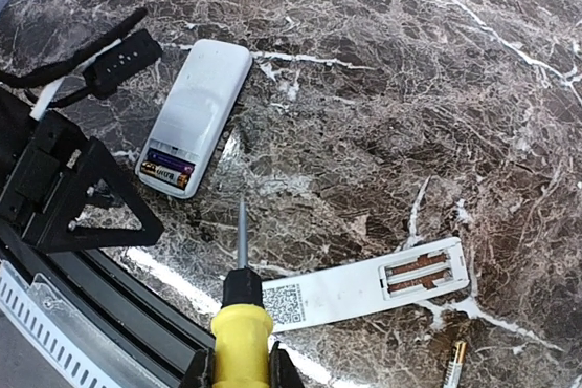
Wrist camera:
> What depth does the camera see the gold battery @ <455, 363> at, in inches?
About 7.7 in.
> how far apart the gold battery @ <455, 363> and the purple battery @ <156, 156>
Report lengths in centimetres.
That's roughly 27.3 cm.
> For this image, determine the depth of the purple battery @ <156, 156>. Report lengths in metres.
0.279 m, roughly.
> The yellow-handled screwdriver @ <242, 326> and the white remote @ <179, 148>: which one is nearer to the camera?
Going with the yellow-handled screwdriver.
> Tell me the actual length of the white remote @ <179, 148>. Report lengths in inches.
5.2 in or so.
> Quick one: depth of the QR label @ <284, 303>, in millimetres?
Close to 225 mm.
